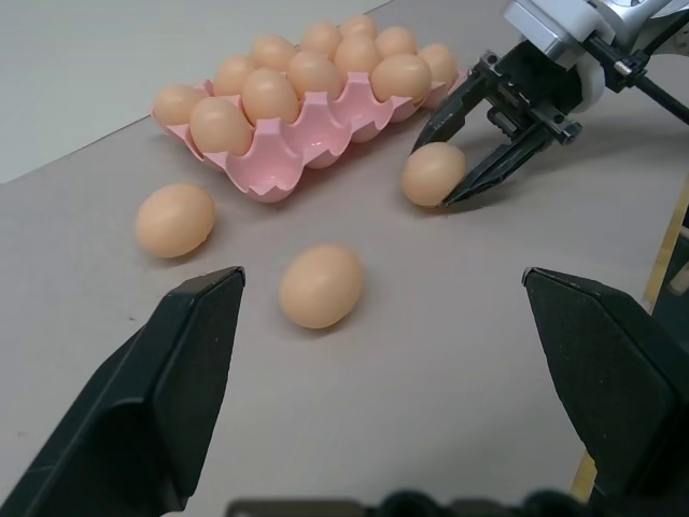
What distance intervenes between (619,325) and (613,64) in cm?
21.3

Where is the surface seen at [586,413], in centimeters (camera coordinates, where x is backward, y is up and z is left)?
(-7.8, -2.8, -4.5)

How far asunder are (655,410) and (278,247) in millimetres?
212

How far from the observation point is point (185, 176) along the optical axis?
0.987 ft

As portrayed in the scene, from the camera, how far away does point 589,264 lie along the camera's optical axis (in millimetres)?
247

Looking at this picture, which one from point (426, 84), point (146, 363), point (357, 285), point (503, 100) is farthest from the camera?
point (426, 84)

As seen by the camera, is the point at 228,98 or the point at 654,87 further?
the point at 228,98

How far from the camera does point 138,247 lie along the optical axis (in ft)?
0.83

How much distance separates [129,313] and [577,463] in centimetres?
22.3

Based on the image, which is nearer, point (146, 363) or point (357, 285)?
point (146, 363)

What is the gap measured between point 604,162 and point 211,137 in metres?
0.28

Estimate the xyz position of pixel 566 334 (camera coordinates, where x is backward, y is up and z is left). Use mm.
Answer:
(-86, -15, -45)

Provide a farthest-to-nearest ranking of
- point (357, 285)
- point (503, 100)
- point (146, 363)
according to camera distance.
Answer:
point (503, 100)
point (357, 285)
point (146, 363)

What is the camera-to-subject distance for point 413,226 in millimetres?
266

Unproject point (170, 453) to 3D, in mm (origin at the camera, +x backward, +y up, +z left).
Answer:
(-64, -30, 27)

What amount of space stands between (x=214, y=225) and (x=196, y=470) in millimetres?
209

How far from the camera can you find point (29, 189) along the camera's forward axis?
28.7 cm

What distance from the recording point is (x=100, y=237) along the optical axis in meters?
0.26

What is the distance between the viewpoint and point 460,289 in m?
0.23

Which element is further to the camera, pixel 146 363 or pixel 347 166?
pixel 347 166

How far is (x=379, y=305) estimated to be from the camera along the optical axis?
227mm

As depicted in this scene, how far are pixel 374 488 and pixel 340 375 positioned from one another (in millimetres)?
51

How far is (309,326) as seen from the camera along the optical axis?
0.687 feet
